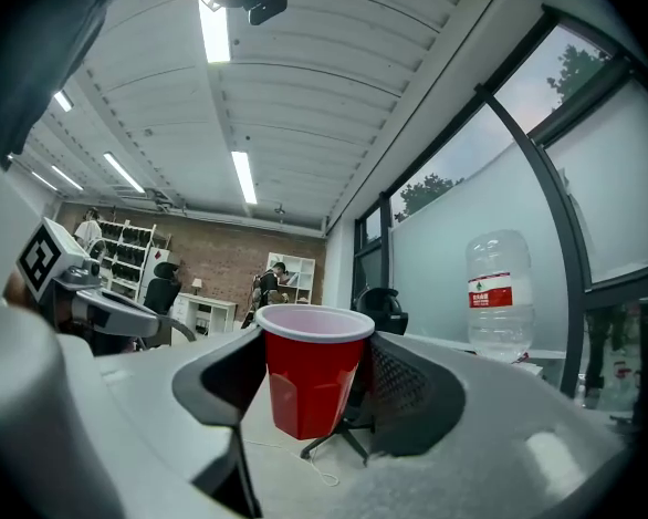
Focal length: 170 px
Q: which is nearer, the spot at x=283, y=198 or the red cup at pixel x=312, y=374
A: the red cup at pixel x=312, y=374
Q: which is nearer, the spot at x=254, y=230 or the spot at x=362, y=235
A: the spot at x=362, y=235
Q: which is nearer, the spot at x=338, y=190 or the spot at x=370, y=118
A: the spot at x=370, y=118
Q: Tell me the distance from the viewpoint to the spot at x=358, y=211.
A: 2.67 m
